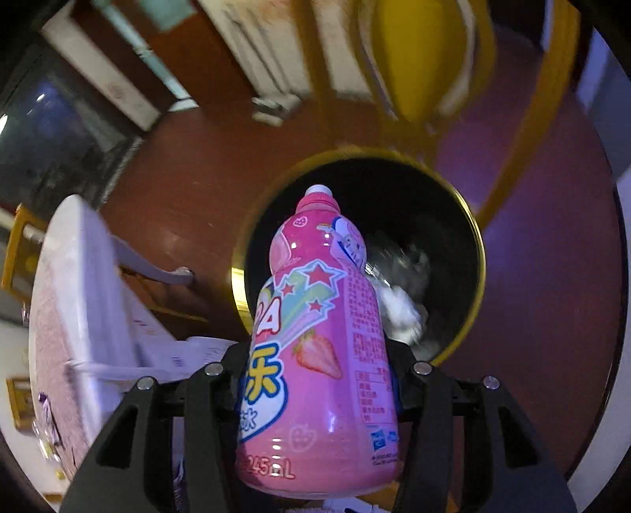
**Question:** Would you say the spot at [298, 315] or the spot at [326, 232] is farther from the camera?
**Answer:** The spot at [326, 232].

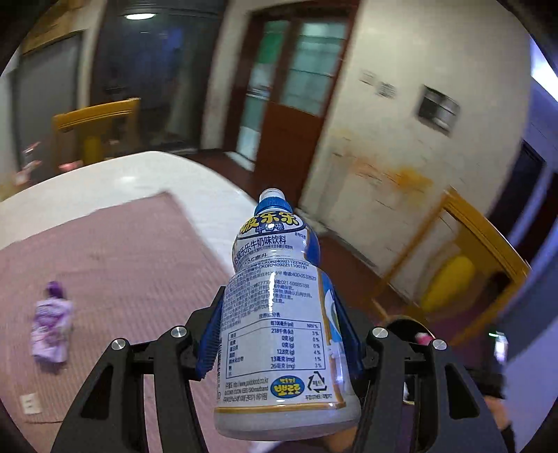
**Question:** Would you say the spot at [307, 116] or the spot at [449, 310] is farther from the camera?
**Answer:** The spot at [307, 116].

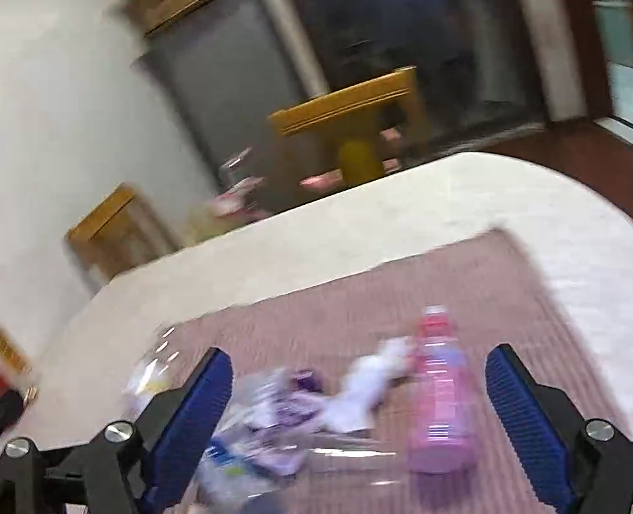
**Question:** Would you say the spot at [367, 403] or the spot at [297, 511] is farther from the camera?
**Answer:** The spot at [367, 403].

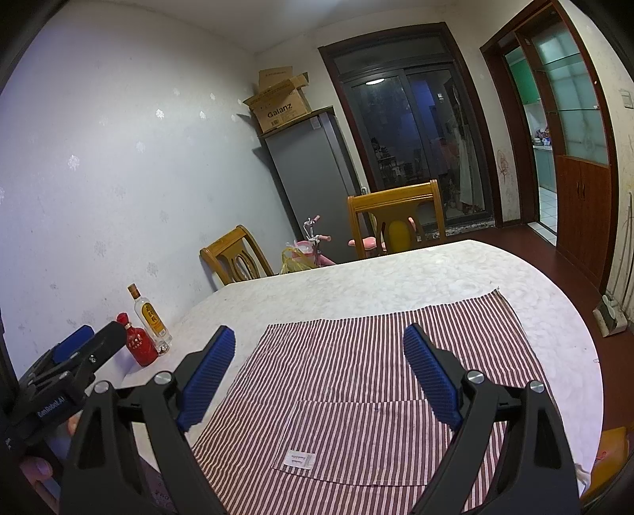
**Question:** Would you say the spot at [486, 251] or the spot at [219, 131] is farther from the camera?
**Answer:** The spot at [219, 131].

